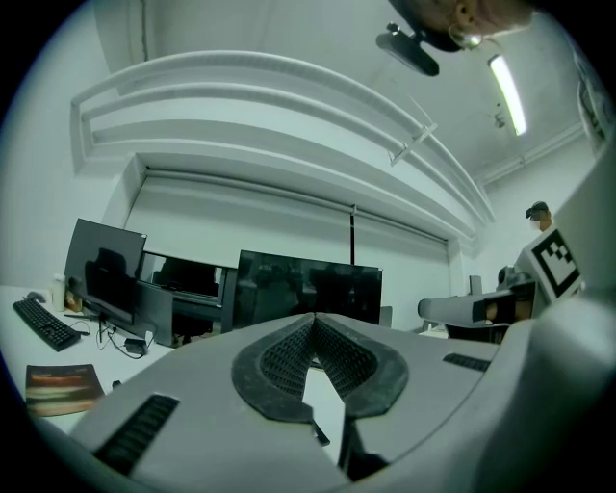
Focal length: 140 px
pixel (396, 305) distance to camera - 1148 mm.
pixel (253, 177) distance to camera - 916 mm.
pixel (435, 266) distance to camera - 1486 mm.
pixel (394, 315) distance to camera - 1120 mm.
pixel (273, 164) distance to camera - 837 mm.
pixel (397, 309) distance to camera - 1143 mm.
